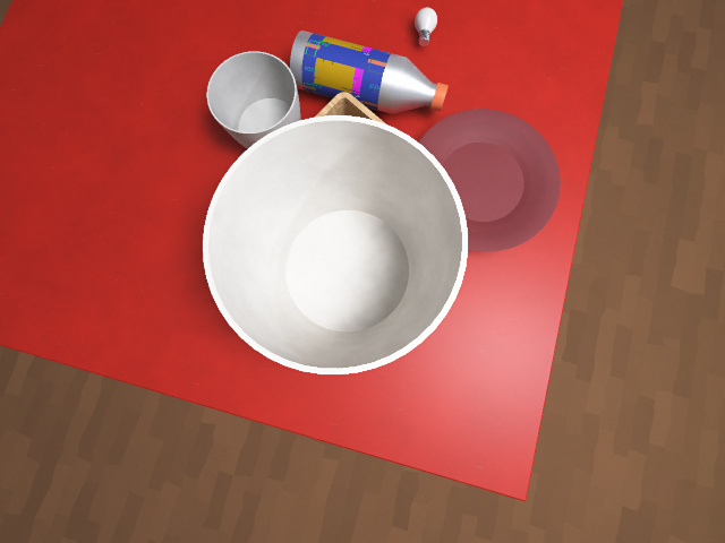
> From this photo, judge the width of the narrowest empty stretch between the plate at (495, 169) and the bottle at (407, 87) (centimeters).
1.0
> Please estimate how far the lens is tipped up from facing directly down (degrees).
9
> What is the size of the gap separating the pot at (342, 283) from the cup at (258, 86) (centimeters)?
7.0
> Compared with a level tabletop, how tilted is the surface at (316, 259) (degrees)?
0
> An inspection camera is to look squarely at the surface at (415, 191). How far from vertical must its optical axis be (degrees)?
83
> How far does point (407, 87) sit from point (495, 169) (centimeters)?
14.8
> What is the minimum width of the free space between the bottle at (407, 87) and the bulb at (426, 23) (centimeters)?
5.0
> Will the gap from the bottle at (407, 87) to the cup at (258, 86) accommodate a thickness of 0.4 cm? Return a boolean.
true
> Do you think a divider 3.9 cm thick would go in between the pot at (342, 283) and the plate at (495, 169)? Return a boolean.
false
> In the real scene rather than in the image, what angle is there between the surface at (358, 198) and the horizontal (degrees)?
77
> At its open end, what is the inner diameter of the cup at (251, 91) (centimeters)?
9.7
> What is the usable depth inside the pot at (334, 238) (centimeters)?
16.1
